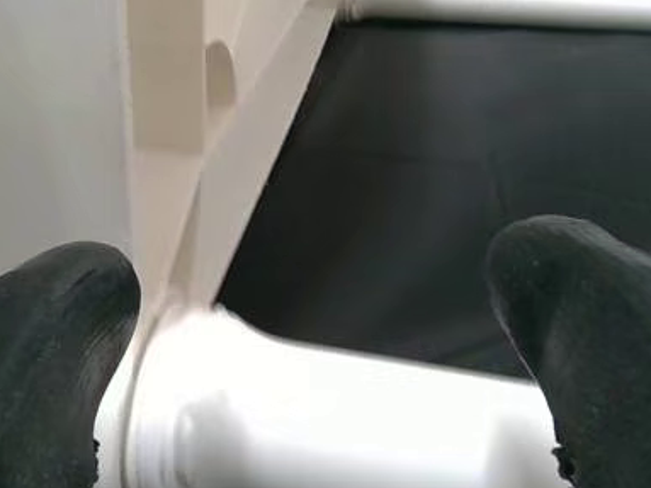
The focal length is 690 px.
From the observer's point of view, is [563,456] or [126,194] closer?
[563,456]

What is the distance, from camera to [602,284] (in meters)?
0.081

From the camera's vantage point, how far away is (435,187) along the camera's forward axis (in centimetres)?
34.6

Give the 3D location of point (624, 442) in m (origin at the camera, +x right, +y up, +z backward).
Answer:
(0.030, -0.020, -0.074)

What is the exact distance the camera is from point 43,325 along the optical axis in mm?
70

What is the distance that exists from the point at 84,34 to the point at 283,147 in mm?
262

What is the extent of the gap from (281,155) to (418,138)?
8.3 centimetres

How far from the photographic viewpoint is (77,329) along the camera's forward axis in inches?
2.99

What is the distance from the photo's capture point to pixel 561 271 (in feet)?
0.291

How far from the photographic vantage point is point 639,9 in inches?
22.02

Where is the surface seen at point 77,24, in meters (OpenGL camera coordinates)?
(-0.048, 0.042, -0.126)

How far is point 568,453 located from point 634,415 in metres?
0.017

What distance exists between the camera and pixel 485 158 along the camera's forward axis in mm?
375

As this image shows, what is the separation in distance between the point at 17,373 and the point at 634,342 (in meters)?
0.061

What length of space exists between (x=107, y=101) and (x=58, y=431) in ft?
0.269

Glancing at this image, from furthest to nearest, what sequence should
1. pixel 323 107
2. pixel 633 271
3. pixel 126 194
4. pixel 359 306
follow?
pixel 323 107
pixel 359 306
pixel 126 194
pixel 633 271

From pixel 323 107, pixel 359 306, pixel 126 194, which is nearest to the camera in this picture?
pixel 126 194

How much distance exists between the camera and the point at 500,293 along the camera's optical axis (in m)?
0.102

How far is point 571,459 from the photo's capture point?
8.6 cm

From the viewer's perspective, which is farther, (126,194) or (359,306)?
(359,306)

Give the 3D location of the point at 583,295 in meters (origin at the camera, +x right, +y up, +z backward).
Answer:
(0.030, -0.006, -0.084)
